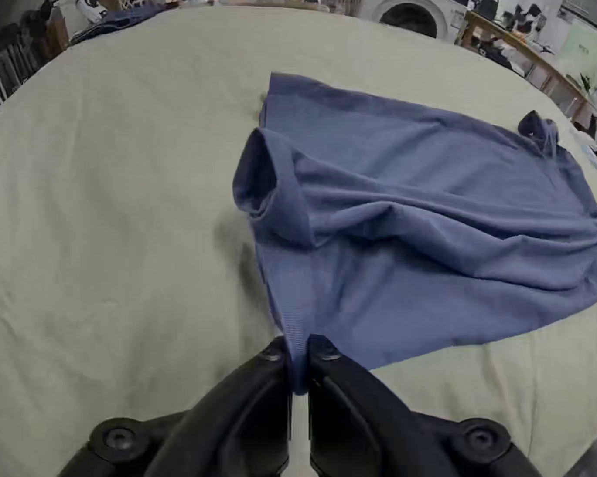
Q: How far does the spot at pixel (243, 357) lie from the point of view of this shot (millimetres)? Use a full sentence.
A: In this image, the depth of the spot at pixel (243, 357) is roughly 129 mm.
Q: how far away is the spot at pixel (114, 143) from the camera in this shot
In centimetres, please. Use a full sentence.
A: The spot at pixel (114, 143) appears at a camera distance of 18.9 cm.
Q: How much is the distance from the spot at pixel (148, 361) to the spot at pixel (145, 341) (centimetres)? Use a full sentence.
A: The distance from the spot at pixel (148, 361) to the spot at pixel (145, 341) is 1.3 cm.
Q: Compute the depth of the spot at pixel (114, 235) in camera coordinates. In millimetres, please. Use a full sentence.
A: The camera is separated from the spot at pixel (114, 235) by 149 mm.
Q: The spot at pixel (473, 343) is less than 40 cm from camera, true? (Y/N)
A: Y
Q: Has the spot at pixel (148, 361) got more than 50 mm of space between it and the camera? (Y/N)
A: Y
